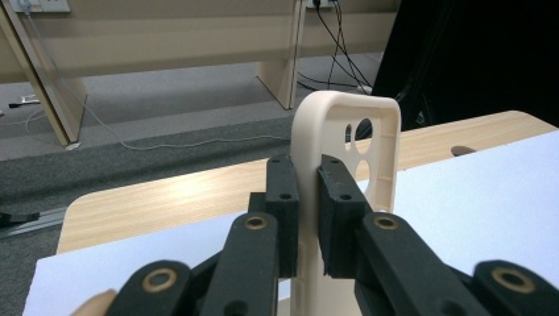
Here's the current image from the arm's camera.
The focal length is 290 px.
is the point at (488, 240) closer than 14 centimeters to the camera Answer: No
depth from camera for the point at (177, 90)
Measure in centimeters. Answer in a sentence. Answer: The estimated depth of the point at (177, 90) from the camera is 191.1 centimeters.
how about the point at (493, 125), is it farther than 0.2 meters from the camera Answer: Yes
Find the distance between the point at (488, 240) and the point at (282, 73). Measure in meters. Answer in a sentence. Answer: The vector from the point at (488, 240) to the point at (282, 73) has a length of 1.541 meters.
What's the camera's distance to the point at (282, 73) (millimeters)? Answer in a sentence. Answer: In this image, the depth of the point at (282, 73) is roughly 1702 millimeters.
